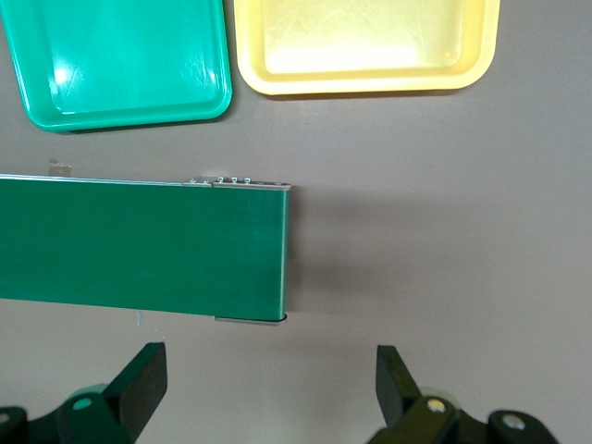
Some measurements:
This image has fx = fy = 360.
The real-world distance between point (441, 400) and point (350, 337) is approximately 38.6cm.
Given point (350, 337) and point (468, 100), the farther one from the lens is point (350, 337).
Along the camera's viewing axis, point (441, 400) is 10.5cm out.
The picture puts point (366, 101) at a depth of 40.4cm.
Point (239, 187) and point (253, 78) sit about 12.1cm from each other.
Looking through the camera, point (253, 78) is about 38.6cm away.
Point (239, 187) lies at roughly 37.4cm from the camera.
